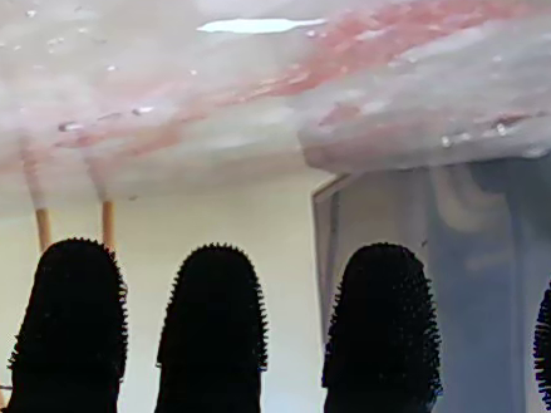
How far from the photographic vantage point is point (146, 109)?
0.966ft

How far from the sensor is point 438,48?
29.7cm

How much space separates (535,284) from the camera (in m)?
0.994

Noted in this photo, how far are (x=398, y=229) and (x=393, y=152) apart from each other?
22.9cm

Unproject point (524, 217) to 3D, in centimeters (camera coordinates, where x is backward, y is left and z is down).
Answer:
(-97.4, -32.3, 2.0)

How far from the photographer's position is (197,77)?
264mm

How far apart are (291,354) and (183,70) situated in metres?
0.535

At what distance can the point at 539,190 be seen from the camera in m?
0.988

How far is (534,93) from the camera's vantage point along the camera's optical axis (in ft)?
1.468

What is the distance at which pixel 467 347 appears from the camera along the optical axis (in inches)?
35.98

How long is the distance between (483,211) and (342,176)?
0.247 m

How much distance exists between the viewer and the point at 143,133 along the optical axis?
0.339m

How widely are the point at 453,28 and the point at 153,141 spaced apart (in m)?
0.161

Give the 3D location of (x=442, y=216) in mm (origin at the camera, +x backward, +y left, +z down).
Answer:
(-876, -197, 16)

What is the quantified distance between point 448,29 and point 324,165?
14.90 inches

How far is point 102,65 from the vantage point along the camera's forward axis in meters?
0.228

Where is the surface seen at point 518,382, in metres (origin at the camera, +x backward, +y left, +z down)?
(-0.979, -0.331, 0.245)
